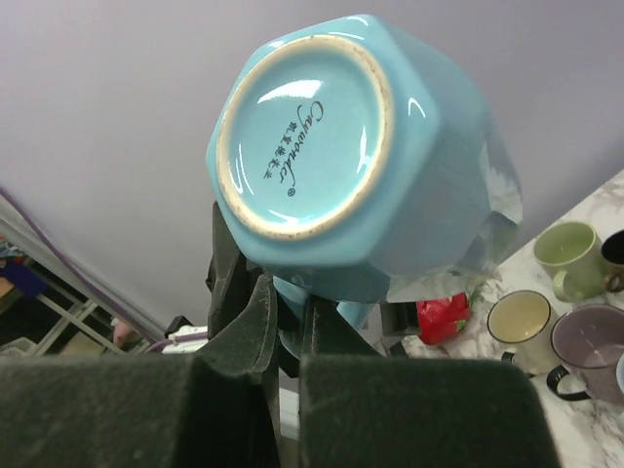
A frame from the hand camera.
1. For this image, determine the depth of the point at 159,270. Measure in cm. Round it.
73 centimeters
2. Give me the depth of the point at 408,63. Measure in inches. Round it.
3 inches
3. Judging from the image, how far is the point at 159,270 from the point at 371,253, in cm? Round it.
72 centimeters
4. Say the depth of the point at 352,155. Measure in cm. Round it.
8 centimeters
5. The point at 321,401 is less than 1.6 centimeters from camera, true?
no
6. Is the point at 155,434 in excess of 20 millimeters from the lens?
yes
